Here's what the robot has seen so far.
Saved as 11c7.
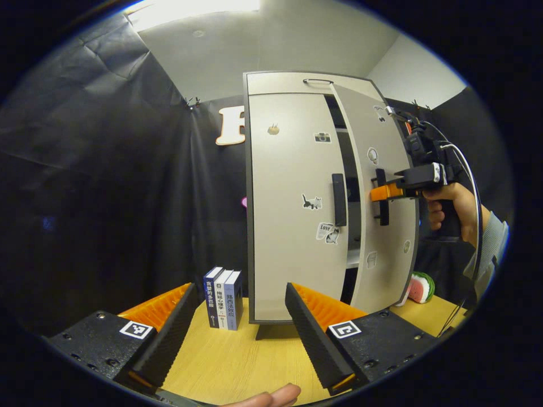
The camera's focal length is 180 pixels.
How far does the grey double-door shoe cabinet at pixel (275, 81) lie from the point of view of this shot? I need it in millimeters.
476 mm from the camera.

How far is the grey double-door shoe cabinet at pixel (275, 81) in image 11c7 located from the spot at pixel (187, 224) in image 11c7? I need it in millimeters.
About 791 mm.

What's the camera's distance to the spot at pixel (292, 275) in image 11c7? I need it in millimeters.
Somewhere near 429 mm.

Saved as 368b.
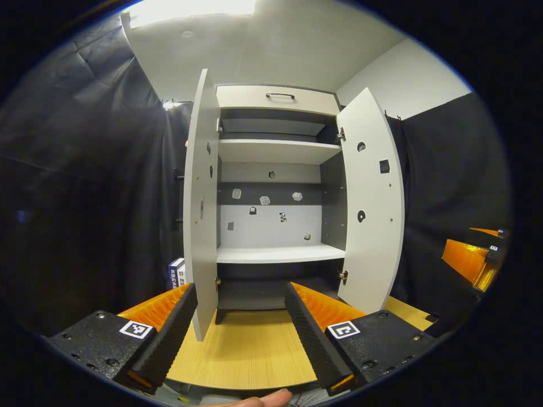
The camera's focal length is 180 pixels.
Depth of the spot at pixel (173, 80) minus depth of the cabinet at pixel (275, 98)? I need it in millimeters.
Roughly 371 mm farther from the camera.

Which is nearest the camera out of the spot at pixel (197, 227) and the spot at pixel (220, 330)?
Going with the spot at pixel (197, 227).

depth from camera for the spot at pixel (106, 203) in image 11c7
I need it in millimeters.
322 mm or so.

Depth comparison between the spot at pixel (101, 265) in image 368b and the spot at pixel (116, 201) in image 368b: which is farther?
It's the spot at pixel (116, 201) in image 368b.

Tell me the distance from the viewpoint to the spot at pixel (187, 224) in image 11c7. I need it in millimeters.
801 mm from the camera.

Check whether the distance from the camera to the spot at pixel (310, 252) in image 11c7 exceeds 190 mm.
yes

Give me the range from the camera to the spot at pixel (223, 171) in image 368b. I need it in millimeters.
The camera is 780 mm from the spot at pixel (223, 171) in image 368b.

